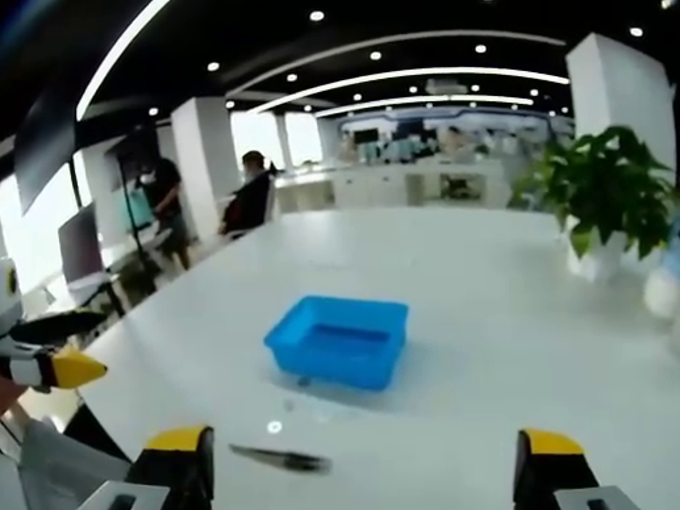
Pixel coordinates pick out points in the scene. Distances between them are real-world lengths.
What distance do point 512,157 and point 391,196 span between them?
1279 millimetres

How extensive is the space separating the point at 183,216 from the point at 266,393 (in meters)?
2.418

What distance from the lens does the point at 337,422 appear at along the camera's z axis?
26.7 centimetres

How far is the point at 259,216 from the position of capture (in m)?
1.816

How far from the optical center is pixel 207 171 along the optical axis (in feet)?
11.130

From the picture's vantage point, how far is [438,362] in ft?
1.069

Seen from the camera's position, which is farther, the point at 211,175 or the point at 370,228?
the point at 211,175

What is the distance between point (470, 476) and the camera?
17.3cm

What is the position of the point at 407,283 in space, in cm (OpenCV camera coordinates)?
(13.1, 5.4, 53.3)

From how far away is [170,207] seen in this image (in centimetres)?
209.2

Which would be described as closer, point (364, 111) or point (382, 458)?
point (382, 458)

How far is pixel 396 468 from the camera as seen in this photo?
7.93 inches

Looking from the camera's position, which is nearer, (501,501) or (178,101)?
(501,501)

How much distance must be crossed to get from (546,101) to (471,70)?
1943 millimetres

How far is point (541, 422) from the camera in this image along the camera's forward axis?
0.199 m

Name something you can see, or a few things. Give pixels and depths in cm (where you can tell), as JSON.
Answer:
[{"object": "tweezers", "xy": [276, 459], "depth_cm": 22.8}, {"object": "blue container", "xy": [338, 339], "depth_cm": 40.0}, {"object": "potted plant", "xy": [604, 189]}, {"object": "white table", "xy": [491, 354], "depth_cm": 31.5}]

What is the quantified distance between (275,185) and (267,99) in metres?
3.421

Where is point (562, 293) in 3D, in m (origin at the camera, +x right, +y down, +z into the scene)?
(0.417, 0.058, 0.400)
